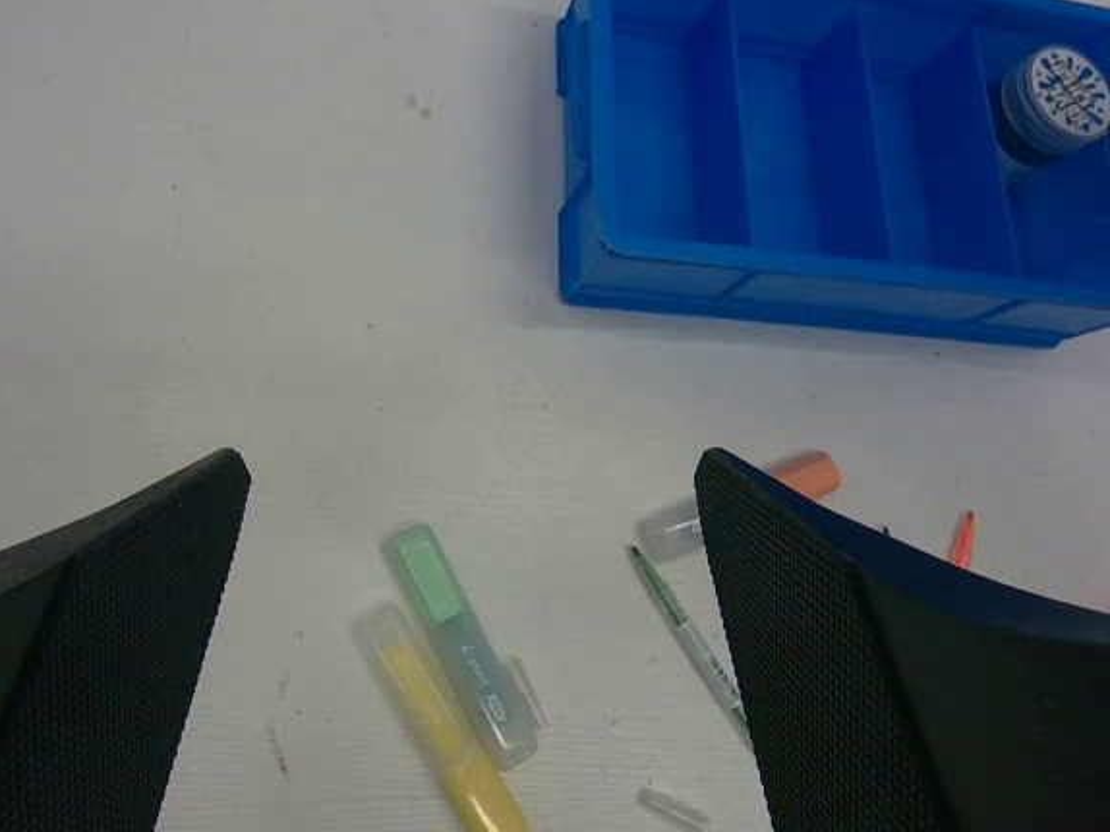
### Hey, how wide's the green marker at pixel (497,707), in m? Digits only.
0.024

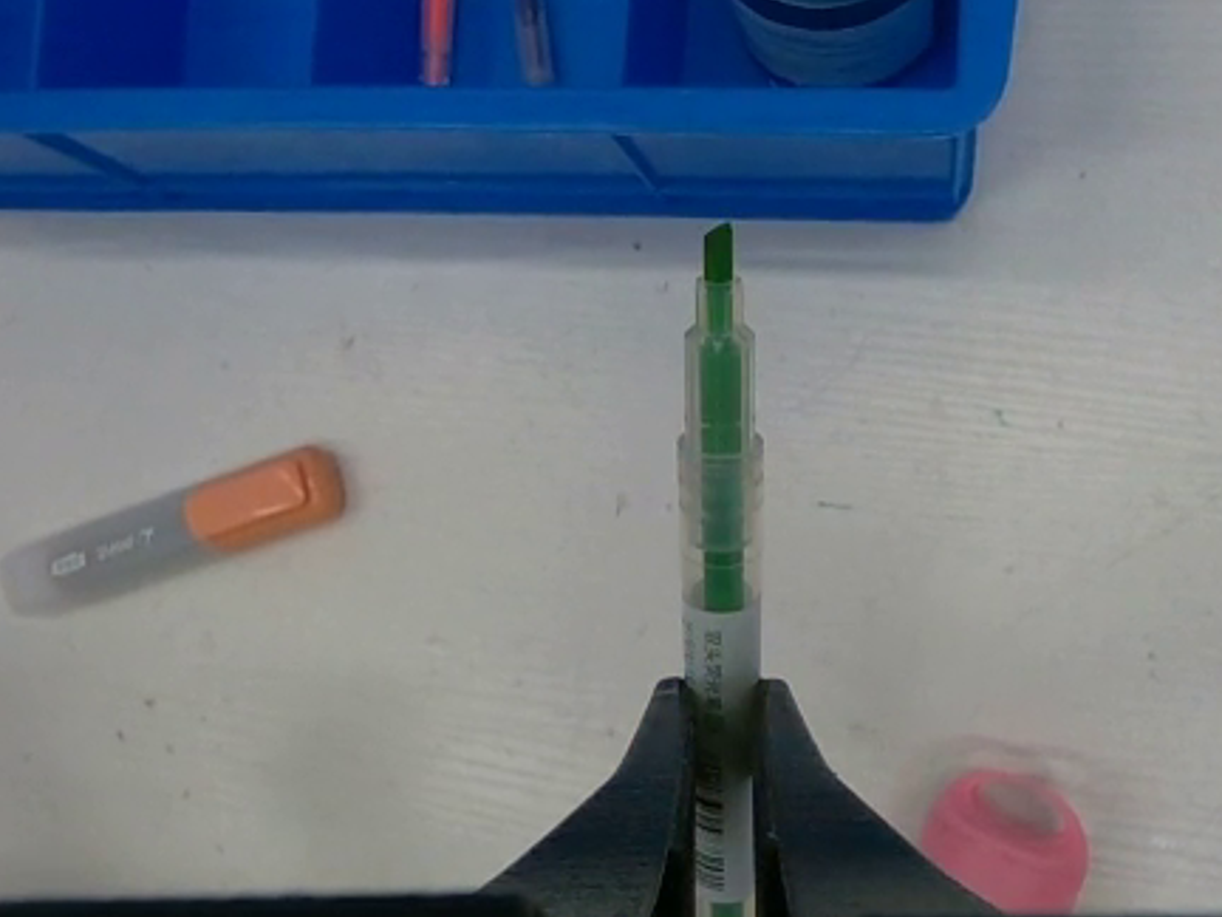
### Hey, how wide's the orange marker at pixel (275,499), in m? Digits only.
0.022

